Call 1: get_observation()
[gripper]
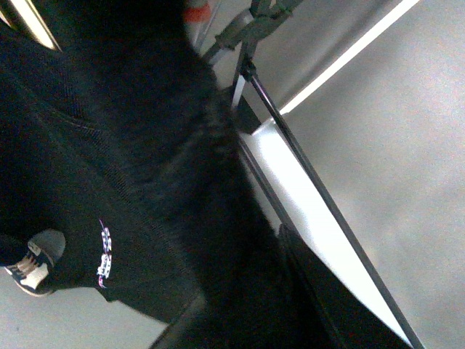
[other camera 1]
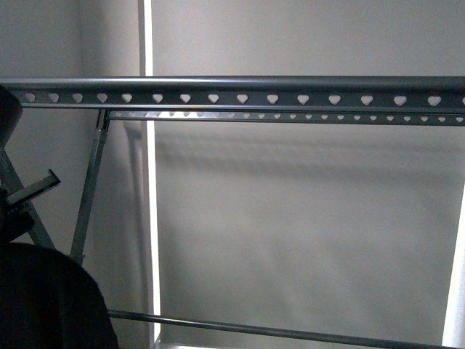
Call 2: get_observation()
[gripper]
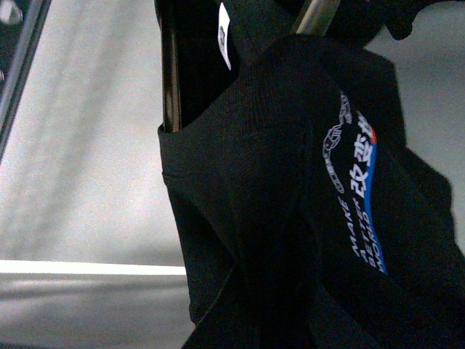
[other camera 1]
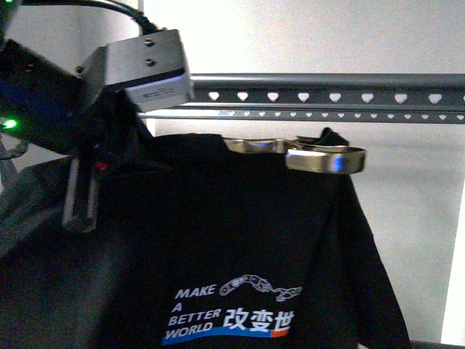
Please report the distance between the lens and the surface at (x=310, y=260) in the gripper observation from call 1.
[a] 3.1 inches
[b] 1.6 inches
[a]
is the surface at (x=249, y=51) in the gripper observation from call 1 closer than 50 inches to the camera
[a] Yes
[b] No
[a]
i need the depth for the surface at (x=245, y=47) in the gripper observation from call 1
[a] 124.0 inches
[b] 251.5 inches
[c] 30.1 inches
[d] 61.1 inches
[c]
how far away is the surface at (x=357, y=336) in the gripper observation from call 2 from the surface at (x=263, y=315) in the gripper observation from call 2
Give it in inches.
0.8 inches
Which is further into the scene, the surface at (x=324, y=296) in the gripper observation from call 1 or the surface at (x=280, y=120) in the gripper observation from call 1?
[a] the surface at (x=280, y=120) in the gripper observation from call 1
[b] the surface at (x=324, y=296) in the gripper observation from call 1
[a]
